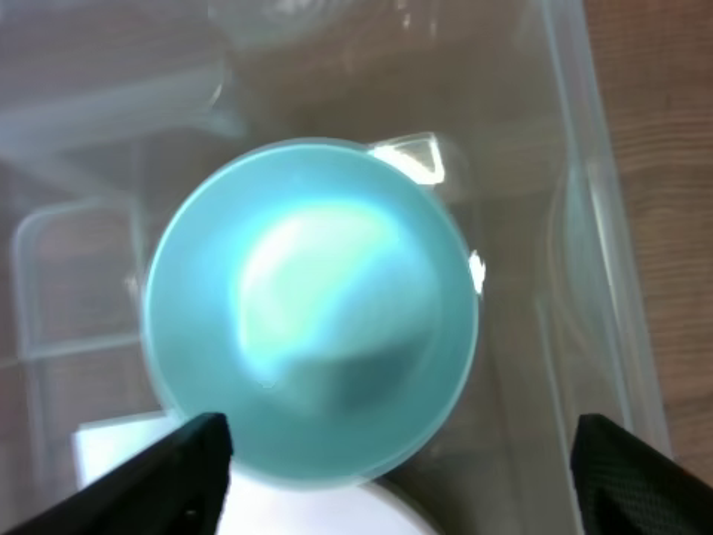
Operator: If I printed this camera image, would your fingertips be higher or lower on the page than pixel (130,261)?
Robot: lower
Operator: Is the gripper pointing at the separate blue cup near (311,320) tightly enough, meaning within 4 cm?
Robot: nope
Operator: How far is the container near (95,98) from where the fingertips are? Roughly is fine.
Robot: 0.27 m
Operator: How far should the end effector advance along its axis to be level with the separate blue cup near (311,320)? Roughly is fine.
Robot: 0.11 m
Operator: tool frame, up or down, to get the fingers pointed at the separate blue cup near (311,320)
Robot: down
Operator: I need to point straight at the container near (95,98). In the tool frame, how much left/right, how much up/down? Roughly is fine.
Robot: left: 0.17 m / up: 0.05 m
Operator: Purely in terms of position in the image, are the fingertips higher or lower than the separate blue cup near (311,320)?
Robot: lower
